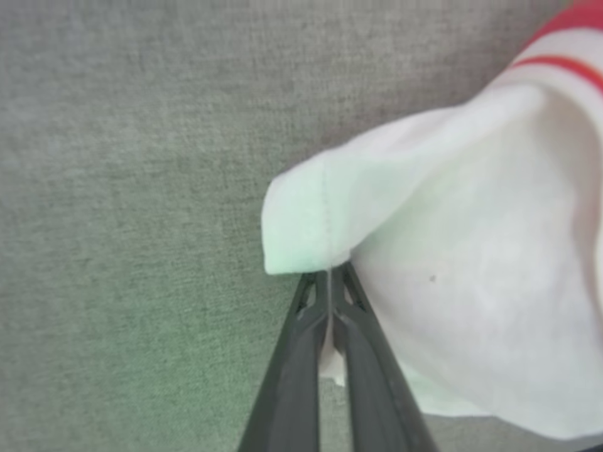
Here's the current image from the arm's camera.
Looking at the surface at (x=53, y=110) and the surface at (x=23, y=392), the camera sits closer to the surface at (x=53, y=110).
The surface at (x=23, y=392) lies at a distance from the surface at (x=299, y=50) of about 5.1 inches.
By my estimate, the surface at (x=3, y=258) is 3.5 inches from the camera.
From the lens, the surface at (x=182, y=314) is about 3.7 inches away.
From the viewpoint of this photo, the surface at (x=222, y=321) is 3.8 inches away.
The surface at (x=335, y=90) lies at a distance from the surface at (x=222, y=321) of about 2.9 inches.
In this image, the depth of the surface at (x=299, y=50) is roughly 3.1 inches.
